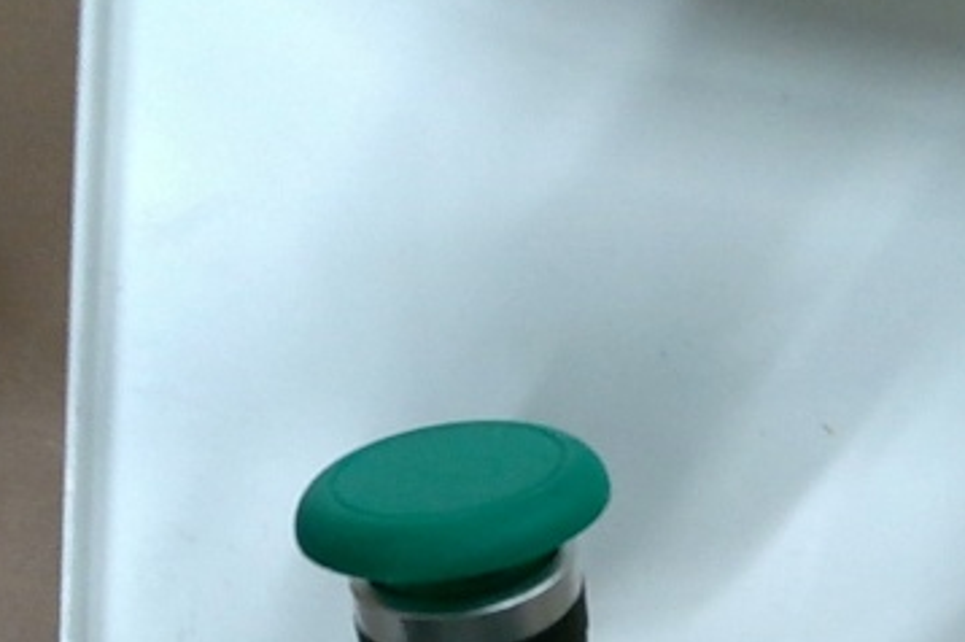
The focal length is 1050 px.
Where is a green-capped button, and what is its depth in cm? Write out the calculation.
Location: (427, 508)
Edges: (298, 541), (602, 468)
Size in pixels = √((602 − 298)² + (541 − 468)²) = 313 px
Real size ≈ 3.9 cm
Depth = focal length × real size / size in pixels = 1050 × 3.9 / 313 = 13.1 cm
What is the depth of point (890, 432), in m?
0.21
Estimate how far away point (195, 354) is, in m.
0.18
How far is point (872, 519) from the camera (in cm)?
21.5
